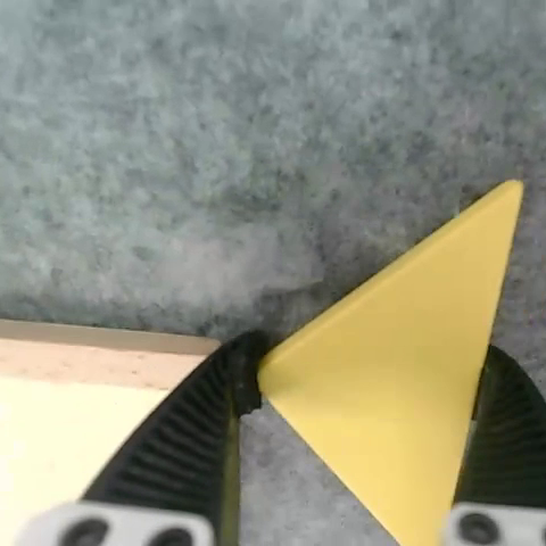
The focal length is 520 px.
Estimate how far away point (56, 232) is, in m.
0.112
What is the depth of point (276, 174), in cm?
10.6
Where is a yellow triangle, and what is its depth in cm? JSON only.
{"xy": [375, 381], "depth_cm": 11.3}
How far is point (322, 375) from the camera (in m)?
0.112
